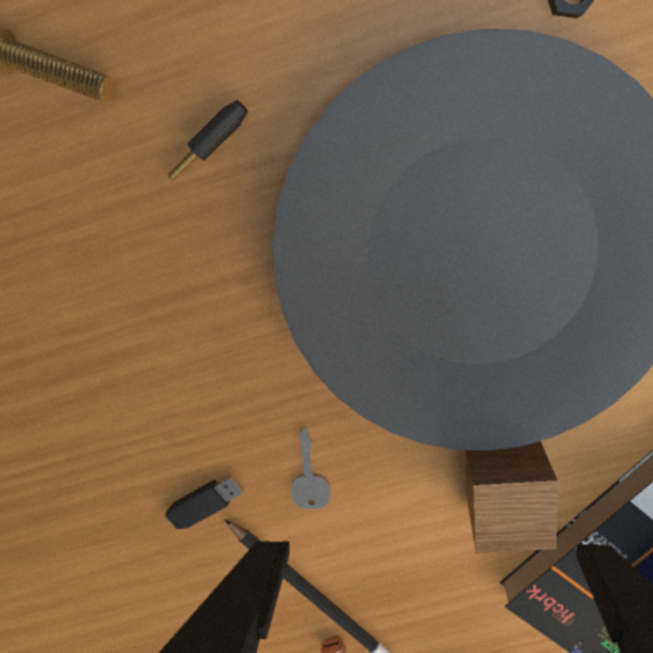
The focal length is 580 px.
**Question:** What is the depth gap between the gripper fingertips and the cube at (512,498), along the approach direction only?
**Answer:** I'd say 11.8 centimetres.

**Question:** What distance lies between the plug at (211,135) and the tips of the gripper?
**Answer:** Estimated at 20.3 centimetres.

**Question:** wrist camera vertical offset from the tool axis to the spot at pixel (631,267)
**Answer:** A correction of 4.8 centimetres up.

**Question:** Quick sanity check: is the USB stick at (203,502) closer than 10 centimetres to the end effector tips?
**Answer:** No

